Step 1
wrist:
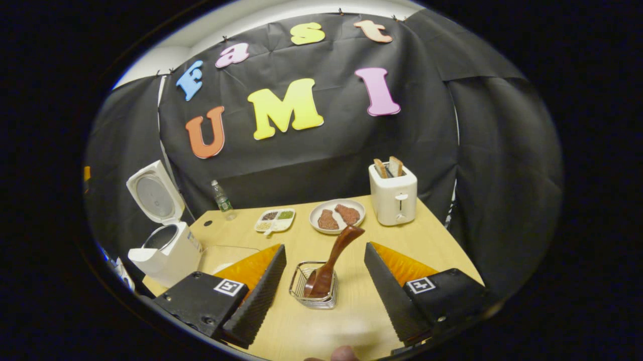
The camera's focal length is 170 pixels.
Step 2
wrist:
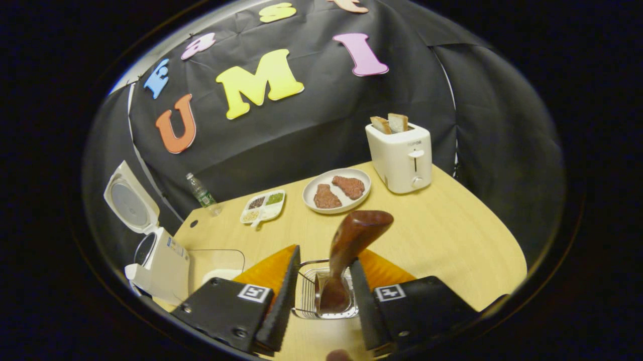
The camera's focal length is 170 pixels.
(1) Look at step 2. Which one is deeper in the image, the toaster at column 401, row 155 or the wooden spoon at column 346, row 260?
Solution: It's the toaster.
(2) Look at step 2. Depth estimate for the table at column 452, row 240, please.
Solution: Its depth is about 21.4cm.
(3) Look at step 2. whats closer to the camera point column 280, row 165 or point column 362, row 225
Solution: Point column 362, row 225, I think.
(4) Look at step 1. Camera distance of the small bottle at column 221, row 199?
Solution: It's roughly 64.6cm from the lens.
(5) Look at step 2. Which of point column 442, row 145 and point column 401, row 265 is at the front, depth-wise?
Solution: The nearer one is point column 401, row 265.
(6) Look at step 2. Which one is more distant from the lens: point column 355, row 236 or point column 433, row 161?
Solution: Point column 433, row 161 is the more distant one.
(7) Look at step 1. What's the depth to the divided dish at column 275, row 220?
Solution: It's 61.8cm away.
